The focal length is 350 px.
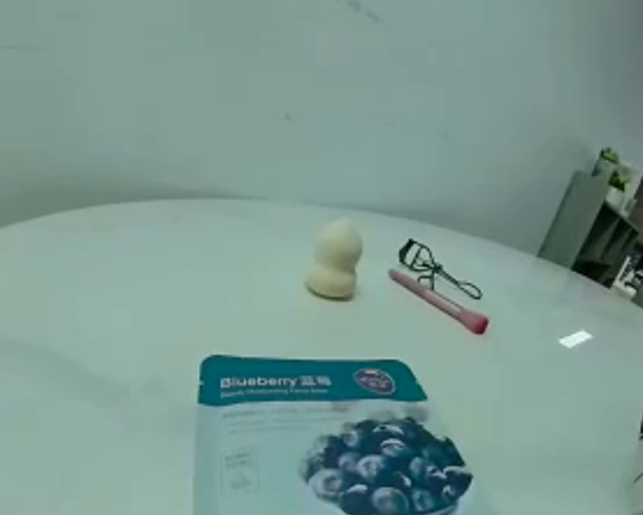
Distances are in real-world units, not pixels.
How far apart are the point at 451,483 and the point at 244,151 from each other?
492mm

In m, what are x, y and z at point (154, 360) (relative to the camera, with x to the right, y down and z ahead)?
(-0.087, 0.048, 0.171)

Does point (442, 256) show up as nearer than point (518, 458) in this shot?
No

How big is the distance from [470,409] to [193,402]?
0.148m

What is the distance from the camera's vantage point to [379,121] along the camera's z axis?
607mm

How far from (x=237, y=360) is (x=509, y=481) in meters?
0.153

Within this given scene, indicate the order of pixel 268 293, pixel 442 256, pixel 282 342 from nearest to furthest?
pixel 282 342 < pixel 268 293 < pixel 442 256

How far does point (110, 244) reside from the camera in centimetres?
30.4

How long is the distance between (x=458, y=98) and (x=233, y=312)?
65.0cm

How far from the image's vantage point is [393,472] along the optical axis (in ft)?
0.411

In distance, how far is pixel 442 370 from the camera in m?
0.207

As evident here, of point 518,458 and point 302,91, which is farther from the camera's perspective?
point 302,91

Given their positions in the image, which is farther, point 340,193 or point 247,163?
point 340,193

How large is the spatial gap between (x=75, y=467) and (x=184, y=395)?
5.7 cm

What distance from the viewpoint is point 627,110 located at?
108.3 centimetres

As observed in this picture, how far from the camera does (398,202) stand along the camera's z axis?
697 millimetres

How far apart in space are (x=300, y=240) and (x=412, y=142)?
1.222ft

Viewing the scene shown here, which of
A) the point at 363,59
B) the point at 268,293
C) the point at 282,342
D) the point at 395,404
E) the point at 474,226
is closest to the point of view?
the point at 395,404

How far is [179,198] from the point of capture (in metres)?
0.487

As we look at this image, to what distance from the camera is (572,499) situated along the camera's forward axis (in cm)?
11.4

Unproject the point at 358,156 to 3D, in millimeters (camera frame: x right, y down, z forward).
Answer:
(59, -173, 613)

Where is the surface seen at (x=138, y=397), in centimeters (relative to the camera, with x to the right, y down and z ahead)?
(-8.5, 5.8, 14.5)

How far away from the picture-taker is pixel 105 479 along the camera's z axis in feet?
0.339
